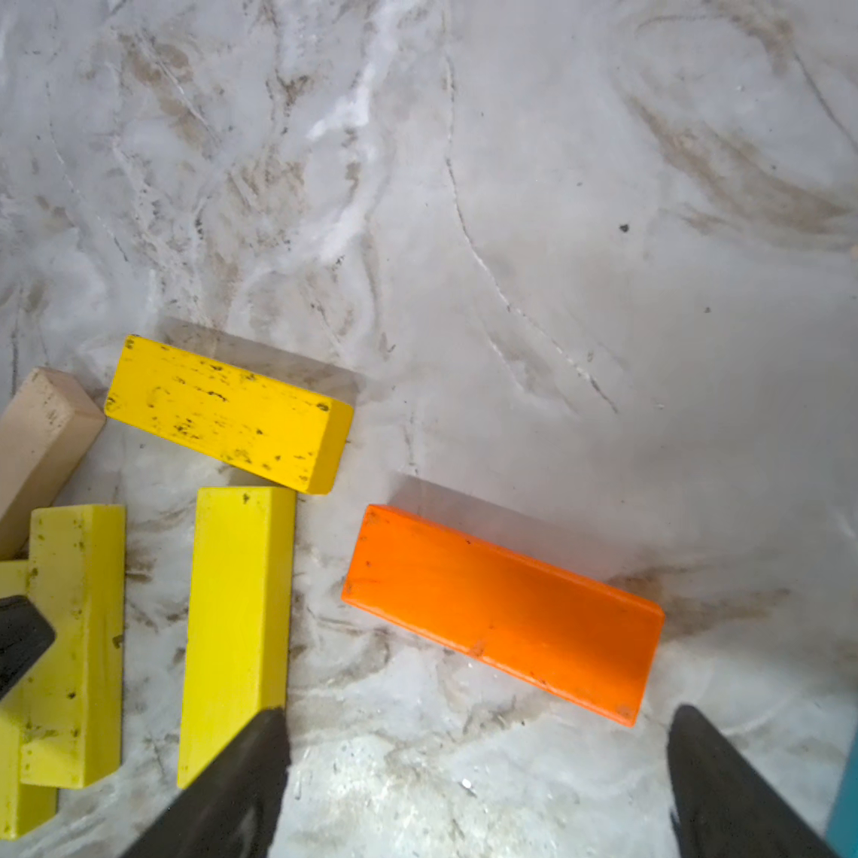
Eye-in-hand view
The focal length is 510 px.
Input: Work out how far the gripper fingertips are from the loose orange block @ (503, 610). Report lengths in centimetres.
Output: Approx. 4.7 centimetres.
